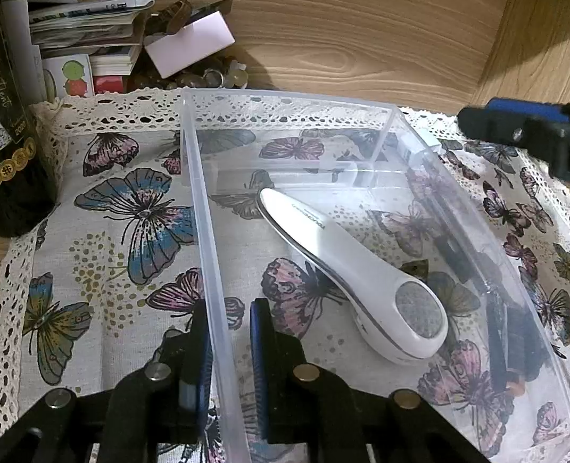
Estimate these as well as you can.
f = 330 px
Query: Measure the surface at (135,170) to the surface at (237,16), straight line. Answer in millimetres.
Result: 204 mm.
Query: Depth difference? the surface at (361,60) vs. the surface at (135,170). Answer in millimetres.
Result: 146 mm.
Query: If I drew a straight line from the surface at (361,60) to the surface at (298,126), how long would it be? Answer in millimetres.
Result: 230 mm.
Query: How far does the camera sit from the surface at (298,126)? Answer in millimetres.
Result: 222 mm.
